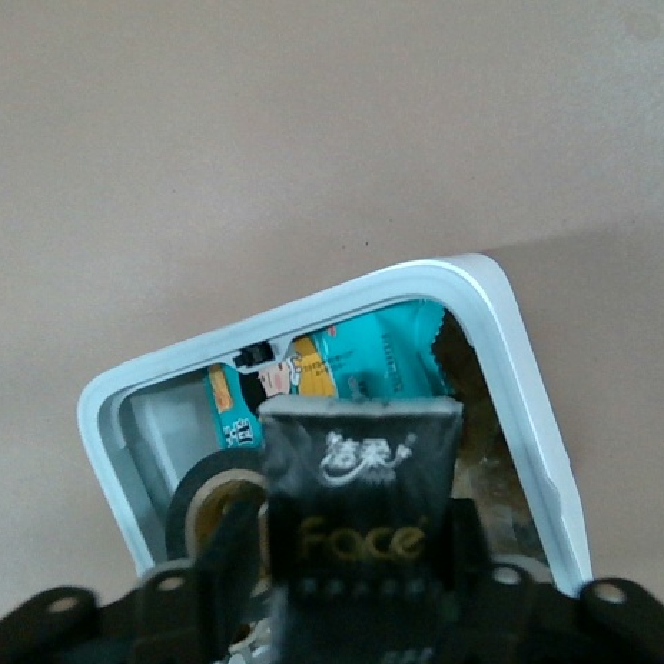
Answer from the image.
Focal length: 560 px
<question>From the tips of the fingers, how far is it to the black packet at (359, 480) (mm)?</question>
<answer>38 mm</answer>
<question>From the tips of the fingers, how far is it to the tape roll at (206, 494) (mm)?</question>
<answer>65 mm</answer>
